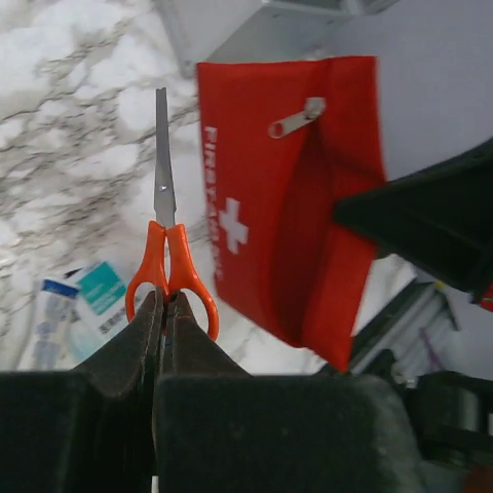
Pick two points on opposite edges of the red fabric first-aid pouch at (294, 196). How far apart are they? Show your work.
Physical size ≈ 17.2 cm
Edges: (286, 62), (305, 346)
Size in the image = √((305 - 286)² + (346 - 62)²) = 285 px
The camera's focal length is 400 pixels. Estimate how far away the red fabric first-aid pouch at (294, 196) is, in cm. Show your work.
Distance = focal length · physical size / size in the image = 400 · 17.2 / 285 = 24.1 cm
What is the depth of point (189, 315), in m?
0.117
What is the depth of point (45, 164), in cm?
32.0
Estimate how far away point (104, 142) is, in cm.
35.5
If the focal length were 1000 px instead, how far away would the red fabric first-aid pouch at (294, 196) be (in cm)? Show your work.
Distance = focal length · physical size / size in the image = 1000 · 17.2 / 285 = 60.4 cm
